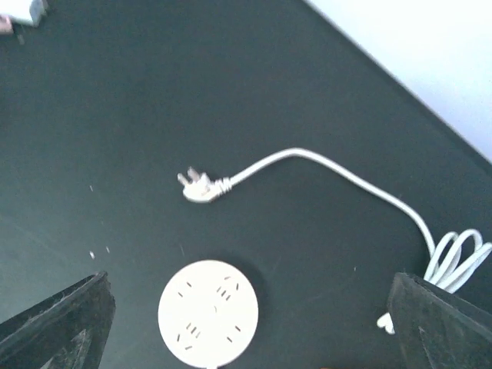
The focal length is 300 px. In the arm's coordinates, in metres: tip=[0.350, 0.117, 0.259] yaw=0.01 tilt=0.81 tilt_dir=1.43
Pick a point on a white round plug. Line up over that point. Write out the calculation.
White round plug: pixel (209, 303)
Spot straight below the gripper: (217, 293)
Offset right in the image ≈ -0.007 m
Offset up in the image ≈ -0.009 m
Image right, in the arm's axes = (cos(yaw), sin(yaw)) = (cos(0.01), sin(0.01)) = (1.000, 0.010)
Image up, in the arm's axes = (-sin(yaw), cos(yaw)) = (-0.010, 1.000)
Move = offset right × image right + offset up × image up = -0.007 × (1.000, 0.010) + (-0.009) × (-0.010, 1.000) = (-0.007, -0.009) m
New position = tip + move = (0.350, 0.117) + (-0.007, -0.009) = (0.343, 0.108) m
Length of the move = √((-0.007)² + (-0.009)²) = 0.011 m
Already lined up (within 0.02 m)? 0.011 < 0.02, so yes
